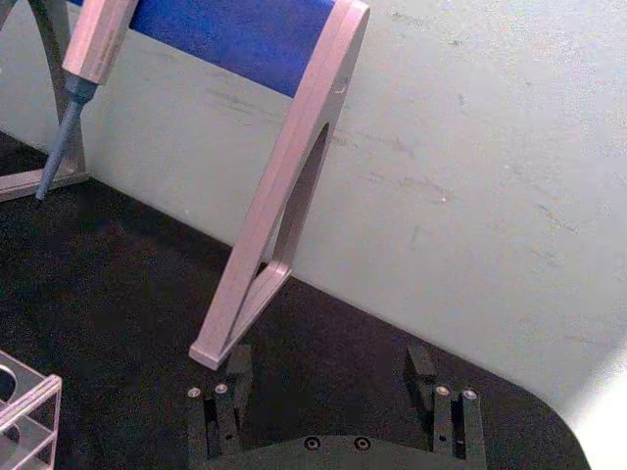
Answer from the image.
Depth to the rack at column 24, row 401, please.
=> Looks like 0.154 metres.
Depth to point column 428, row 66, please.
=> Looks like 0.348 metres.
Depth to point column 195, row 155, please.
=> Looks like 0.445 metres.
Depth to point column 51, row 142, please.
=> Looks like 0.498 metres.
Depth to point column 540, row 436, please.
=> Looks like 0.368 metres.
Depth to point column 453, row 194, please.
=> Looks like 0.379 metres.
